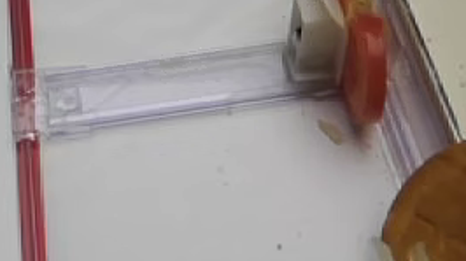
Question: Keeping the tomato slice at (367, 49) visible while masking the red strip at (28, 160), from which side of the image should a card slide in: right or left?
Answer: left

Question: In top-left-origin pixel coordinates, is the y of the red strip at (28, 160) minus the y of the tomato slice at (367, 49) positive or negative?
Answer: positive

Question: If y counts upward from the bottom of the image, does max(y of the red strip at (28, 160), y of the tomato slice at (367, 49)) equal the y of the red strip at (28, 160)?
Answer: no

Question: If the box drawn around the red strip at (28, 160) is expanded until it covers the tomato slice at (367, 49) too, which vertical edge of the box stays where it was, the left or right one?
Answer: left

